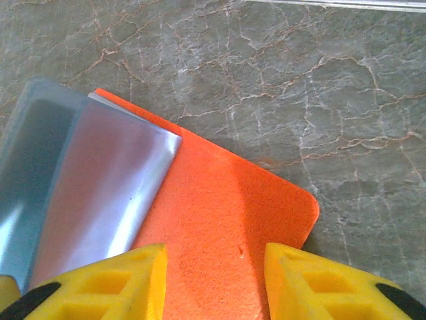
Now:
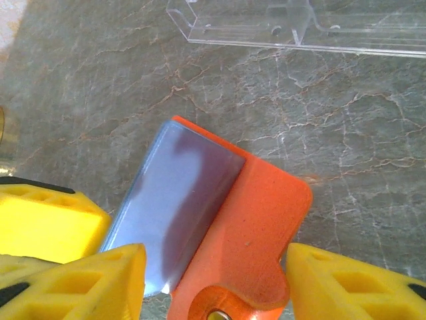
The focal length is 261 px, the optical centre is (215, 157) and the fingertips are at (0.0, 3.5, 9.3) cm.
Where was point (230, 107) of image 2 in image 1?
[171, 75]
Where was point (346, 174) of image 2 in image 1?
[307, 158]
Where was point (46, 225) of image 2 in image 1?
out of view
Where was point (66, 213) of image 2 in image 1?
out of view
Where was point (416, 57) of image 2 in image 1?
[394, 10]
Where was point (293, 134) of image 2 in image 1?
[245, 108]
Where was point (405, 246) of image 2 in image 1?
[374, 246]
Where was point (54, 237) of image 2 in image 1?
out of view
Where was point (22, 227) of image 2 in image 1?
out of view
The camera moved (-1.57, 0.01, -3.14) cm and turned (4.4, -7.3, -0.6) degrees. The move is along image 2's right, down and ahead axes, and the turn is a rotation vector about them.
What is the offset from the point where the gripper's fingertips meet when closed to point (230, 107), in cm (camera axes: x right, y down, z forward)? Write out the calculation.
Same point in image 1: (171, 75)
Lens distortion: small
Corrected for the turn = (171, 75) rotated by (-4.4, 7.3, 0.6) degrees = (206, 97)
Parallax in x = 206 - 230 = -24 px
Pixels from centre = 206 - 215 = -9 px
Depth = (focal length · move right - pixels from centre · move ahead) / parallax = (261 · (-1.57) - (-9) · (-3.14)) / (-24) = (-409.77 - 28.26) / (-24) = -438.03 / (-24) = 18.3 cm
Right of the camera = (x - centre x) · depth / focal length = (230 - 215) · 18.3 / 261 = 1.1 cm
Down from the camera = (y - centre y) · depth / focal length = (107 - 157) · 18.3 / 261 = -3.5 cm
Offset = (right, down, depth) - fingertips = (1.1, -3.5, 18.3) - (0.0, 3.5, 9.3) = (1.1, -7.0, 9.0) cm
Between the fingers? no
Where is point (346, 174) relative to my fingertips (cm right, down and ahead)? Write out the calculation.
Same point in image 1: (307, 158)
Lens distortion: small
Corrected for the turn = (307, 158) rotated by (-4.4, 7.3, 0.6) degrees = (347, 180)
Parallax in y = 180 - 174 = 6 px, too small to triangulate
Depth by eye ≈ 13.1 cm
Right of the camera = (x - centre x) · depth / focal length = (346 - 215) · 13.1 / 261 = 6.6 cm
Down from the camera = (y - centre y) · depth / focal length = (174 - 157) · 13.1 / 261 = 0.9 cm
Offset = (right, down, depth) - fingertips = (6.6, 0.9, 13.1) - (0.0, 3.5, 9.3) = (6.6, -2.6, 3.8) cm
Between the fingers? no
